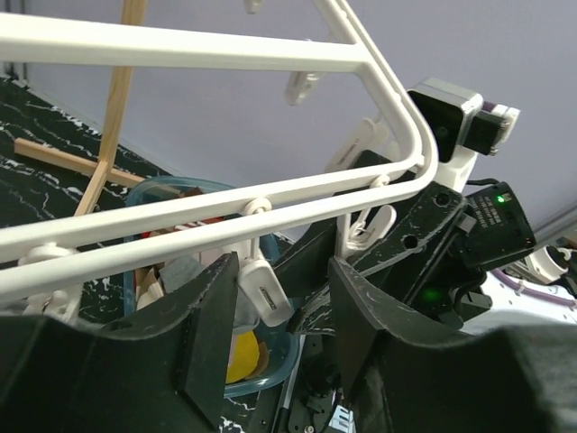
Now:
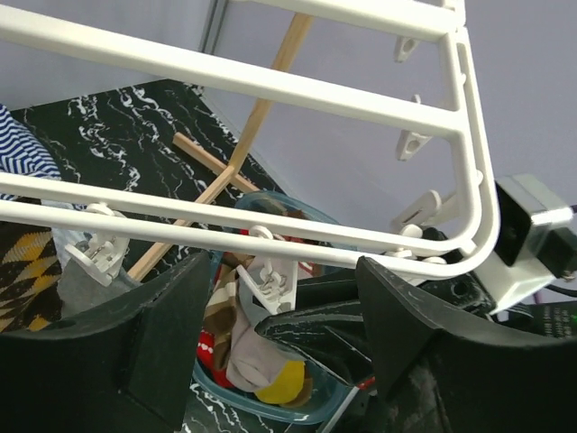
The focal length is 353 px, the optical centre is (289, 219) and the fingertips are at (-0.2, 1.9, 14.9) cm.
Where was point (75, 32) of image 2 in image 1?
out of view
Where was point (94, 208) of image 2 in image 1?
[43, 254]
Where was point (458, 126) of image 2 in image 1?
[363, 58]
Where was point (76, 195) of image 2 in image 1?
[5, 245]
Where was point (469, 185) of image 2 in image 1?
[396, 107]
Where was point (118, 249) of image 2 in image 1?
[72, 295]
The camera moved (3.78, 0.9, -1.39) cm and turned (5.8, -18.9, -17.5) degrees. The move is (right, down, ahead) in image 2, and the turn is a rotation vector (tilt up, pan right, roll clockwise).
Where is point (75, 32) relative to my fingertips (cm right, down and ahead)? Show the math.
Match in image 1: out of view, so can't triangulate
Depth ≈ 16.1 cm
Right of the camera ≈ -9.9 cm
Down from the camera ≈ -8.7 cm
From the fingertips = (right, down, depth) − fingertips = (-9.9, -8.7, 16.1) − (-0.2, 1.9, 14.9) = (-9.7, -10.6, 1.2) cm
Is that point where the fingertips would close? no
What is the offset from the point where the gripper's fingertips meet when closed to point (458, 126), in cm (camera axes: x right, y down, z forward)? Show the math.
Match in image 1: (363, 58)
Lens distortion: small
Without the rotation = (363, 58) rotated by (-5.8, 18.9, 17.5) degrees = (539, 129)
Parallax in x = 539 − 458 = 81 px
Pixels from centre = 539 − 289 = 250 px
Depth = (focal length × move right − pixels from centre × move ahead) ÷ parallax = (353 × 3.78 − 250 × (-1.39)) ÷ 81 = (1334.34 − (-347.5)) ÷ 81 = 1681.84 ÷ 81 = 20.8 cm
Right of the camera = (x − centre x) × depth ÷ focal length = (458 − 289) × 20.8 ÷ 353 = 10.0 cm
Down from the camera = (y − centre y) × depth ÷ focal length = (126 − 219) × 20.8 ÷ 353 = -5.5 cm
From the fingertips = (right, down, depth) − fingertips = (10.0, -5.5, 20.8) − (-0.2, 1.9, 14.9) = (10.2, -7.4, 5.9) cm
Is that point where the fingertips would close? no
